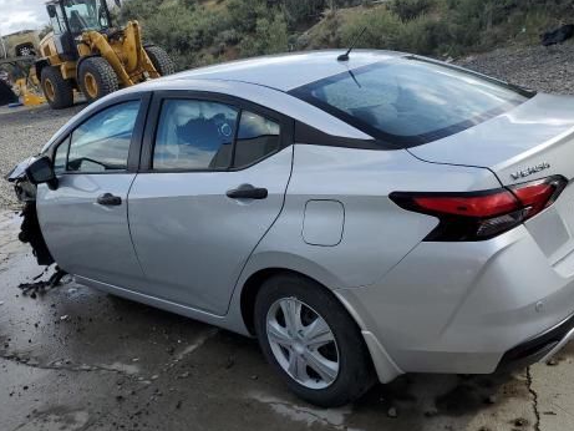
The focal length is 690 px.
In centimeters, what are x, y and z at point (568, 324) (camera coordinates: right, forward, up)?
(114, 274, -44)

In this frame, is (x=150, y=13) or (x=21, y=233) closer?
(x=21, y=233)

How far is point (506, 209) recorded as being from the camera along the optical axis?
8.37 feet

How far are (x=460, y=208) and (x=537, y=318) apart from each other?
0.54 m

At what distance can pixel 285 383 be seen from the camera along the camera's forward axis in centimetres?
346

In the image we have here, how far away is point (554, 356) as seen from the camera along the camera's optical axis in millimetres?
3431

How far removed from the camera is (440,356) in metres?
2.78

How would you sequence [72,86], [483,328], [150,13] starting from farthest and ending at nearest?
1. [150,13]
2. [72,86]
3. [483,328]

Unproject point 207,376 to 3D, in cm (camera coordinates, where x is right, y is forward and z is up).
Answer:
(-44, 382, -89)

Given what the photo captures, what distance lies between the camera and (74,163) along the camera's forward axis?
15.0 ft

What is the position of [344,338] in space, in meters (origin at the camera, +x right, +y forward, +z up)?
(0.25, 3.01, -0.54)

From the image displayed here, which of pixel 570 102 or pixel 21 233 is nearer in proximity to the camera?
pixel 570 102

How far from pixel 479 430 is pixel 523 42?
1296 cm

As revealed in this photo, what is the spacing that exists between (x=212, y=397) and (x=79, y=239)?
1.56 metres

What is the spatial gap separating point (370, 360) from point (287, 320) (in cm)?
46

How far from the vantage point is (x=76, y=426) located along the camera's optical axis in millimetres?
3569

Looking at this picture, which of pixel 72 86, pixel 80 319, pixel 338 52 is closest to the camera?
pixel 338 52

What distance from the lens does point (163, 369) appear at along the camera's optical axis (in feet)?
13.1

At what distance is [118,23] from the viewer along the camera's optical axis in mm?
39129

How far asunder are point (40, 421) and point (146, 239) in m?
1.11

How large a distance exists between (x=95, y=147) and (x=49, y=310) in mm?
1487

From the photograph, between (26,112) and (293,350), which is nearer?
(293,350)

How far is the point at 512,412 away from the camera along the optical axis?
3046mm
